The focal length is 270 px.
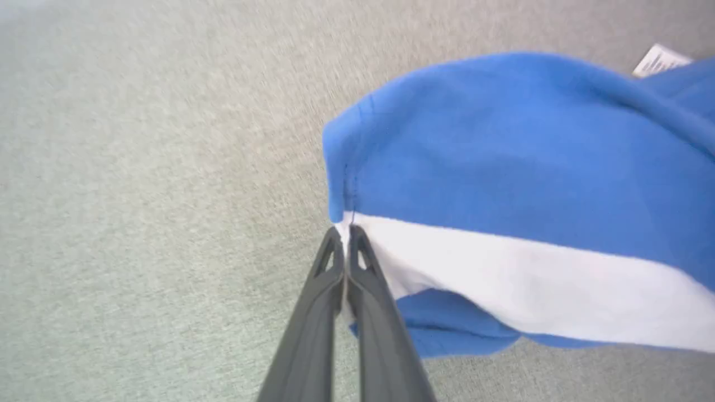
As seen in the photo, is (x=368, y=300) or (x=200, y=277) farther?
(x=200, y=277)

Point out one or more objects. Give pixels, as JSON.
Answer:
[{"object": "shorts", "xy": [503, 139]}]

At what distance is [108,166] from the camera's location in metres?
0.16

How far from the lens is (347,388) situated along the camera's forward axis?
0.14 m

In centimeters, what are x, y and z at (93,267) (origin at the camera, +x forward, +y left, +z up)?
(15.2, 14.9, -4.1)

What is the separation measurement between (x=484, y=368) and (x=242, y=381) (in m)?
0.12

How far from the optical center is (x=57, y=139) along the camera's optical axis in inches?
6.82

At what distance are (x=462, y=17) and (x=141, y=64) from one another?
21.4cm

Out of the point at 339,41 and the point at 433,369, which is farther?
the point at 339,41

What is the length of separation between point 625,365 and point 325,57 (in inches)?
9.62

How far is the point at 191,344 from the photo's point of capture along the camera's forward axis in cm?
14.1

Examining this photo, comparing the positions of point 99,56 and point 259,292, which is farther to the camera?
point 99,56

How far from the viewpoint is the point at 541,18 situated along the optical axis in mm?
167

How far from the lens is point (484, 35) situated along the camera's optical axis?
16.5cm

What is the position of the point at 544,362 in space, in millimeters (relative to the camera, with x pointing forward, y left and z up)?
(137, -99, -86)

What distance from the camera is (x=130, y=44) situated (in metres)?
0.19

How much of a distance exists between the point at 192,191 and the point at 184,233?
0.02 meters

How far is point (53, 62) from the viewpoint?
0.630 feet
